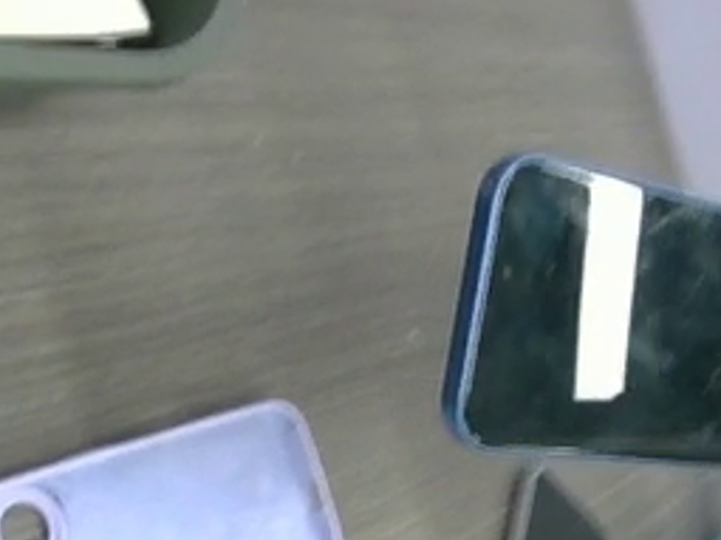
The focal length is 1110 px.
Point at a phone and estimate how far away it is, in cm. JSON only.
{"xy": [629, 312], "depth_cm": 27.9}
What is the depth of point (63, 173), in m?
0.353
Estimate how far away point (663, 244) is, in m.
0.281
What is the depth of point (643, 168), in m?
0.730
